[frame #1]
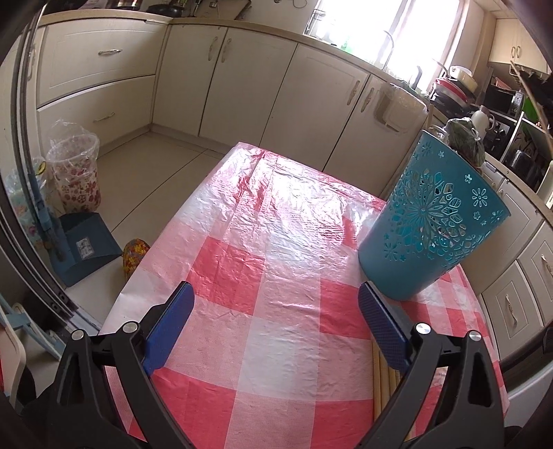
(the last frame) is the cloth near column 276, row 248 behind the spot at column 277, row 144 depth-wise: No.
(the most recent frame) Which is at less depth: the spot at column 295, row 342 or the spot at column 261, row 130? spot at column 295, row 342
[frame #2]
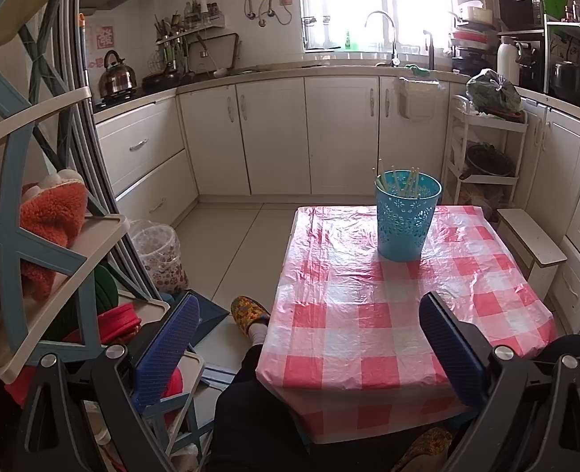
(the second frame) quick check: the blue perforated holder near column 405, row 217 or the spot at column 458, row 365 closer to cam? spot at column 458, row 365
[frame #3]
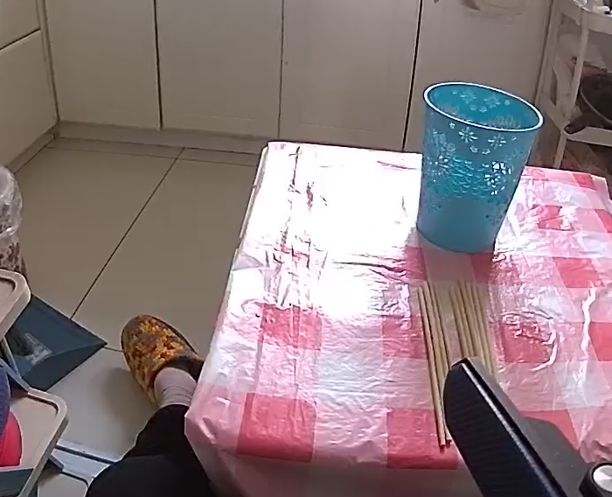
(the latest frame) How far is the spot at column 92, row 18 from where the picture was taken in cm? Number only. 139.4
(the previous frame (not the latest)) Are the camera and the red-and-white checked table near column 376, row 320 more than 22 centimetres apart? Yes.
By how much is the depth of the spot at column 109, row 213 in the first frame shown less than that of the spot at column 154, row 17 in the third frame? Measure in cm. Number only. 75.3
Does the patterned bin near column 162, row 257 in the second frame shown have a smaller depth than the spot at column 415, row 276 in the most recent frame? No.
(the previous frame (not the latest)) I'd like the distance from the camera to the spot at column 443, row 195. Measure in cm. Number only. 130.6
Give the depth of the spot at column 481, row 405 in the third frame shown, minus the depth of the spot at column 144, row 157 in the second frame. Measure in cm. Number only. -107.4
